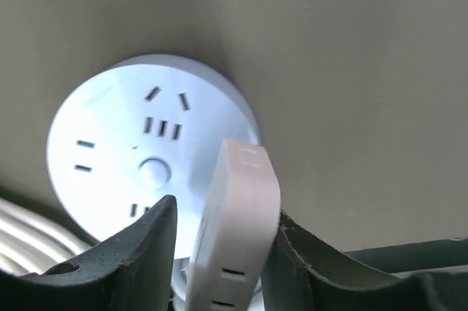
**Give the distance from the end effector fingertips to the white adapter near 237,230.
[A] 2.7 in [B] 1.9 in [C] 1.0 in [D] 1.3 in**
[B] 1.9 in

